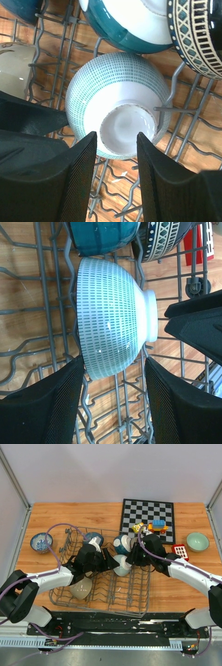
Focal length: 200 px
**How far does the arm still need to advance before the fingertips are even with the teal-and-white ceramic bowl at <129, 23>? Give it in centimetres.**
5.6 centimetres.

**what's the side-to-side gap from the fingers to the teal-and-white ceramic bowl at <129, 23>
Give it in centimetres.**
Right by 0.9 centimetres.

